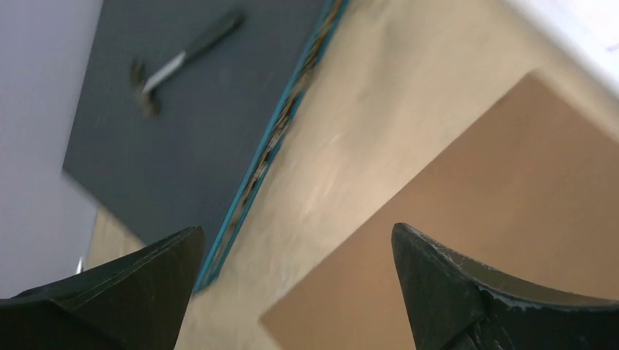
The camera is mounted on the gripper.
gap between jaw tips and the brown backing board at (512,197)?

The fingertips are 225 mm from the brown backing board.

